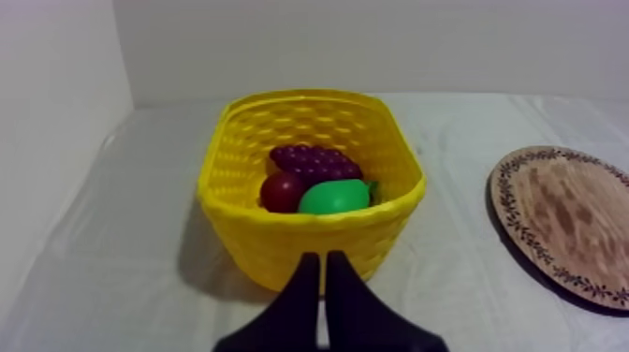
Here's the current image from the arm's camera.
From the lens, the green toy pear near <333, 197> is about 346 mm away.
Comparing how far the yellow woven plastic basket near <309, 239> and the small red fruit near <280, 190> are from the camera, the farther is the small red fruit.
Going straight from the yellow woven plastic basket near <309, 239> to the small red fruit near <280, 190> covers 123 mm.
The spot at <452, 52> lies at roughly 665 mm from the camera.
